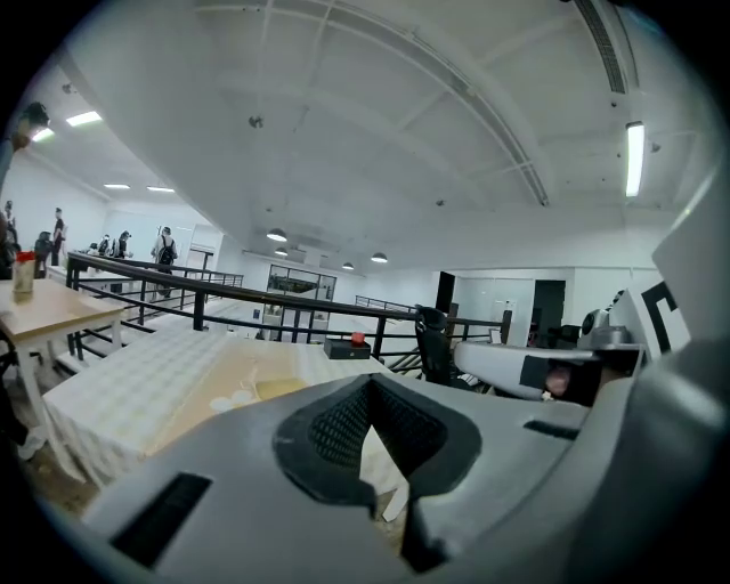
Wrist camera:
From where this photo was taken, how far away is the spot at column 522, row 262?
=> Somewhere near 2.91 metres.
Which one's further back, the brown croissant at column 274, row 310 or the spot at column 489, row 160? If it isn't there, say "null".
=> null
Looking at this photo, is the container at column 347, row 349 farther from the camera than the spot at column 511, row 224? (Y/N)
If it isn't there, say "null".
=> N
